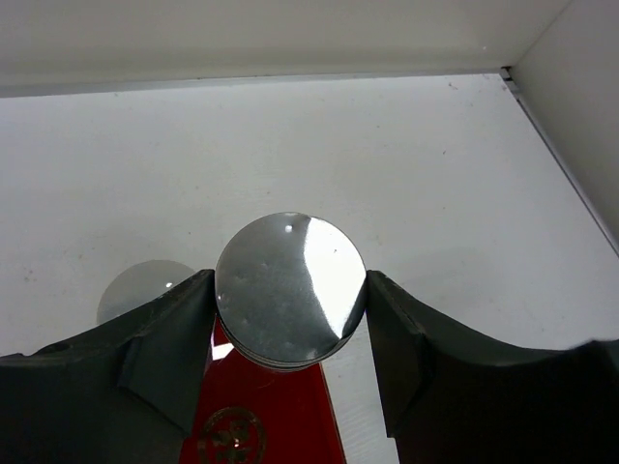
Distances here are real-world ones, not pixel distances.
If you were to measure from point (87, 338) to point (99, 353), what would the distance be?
15 mm

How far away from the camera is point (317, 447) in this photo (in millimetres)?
319

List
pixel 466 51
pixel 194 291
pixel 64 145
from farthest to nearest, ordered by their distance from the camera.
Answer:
pixel 466 51
pixel 64 145
pixel 194 291

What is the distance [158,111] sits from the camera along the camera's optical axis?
0.430 m

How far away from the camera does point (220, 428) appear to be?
1.015 ft

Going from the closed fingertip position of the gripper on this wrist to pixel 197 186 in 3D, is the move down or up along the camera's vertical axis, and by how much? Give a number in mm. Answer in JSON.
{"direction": "up", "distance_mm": 71}

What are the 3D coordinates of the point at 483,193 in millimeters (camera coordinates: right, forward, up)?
(237, 491, 57)

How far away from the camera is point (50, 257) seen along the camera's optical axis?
0.337 m

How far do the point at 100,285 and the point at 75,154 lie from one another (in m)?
0.147

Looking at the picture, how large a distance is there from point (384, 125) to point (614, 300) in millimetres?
364

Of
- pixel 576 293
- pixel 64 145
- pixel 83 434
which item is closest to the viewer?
pixel 83 434

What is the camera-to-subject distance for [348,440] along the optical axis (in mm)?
328

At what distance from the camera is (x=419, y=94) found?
1.793 ft

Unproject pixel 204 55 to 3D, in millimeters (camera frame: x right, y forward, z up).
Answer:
(-119, 455, 221)

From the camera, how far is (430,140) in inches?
20.11

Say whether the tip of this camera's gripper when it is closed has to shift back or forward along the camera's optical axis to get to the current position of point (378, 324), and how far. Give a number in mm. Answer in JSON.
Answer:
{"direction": "back", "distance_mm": 26}

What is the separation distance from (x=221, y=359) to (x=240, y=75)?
1.174ft

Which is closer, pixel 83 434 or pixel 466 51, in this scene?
pixel 83 434

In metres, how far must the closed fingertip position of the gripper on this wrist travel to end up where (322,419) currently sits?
0.228

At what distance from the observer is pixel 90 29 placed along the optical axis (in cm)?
38.7

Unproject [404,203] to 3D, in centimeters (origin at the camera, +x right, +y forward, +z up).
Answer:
(12.3, 45.4, 4.1)

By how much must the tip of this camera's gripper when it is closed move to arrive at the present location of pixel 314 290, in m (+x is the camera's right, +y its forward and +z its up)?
(0.009, -0.013, -0.003)

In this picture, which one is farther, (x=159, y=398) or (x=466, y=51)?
(x=466, y=51)

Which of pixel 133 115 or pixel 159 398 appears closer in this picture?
pixel 159 398

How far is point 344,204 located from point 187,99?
22.5 centimetres

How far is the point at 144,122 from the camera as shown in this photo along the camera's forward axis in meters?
0.420

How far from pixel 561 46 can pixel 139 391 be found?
29.20 inches
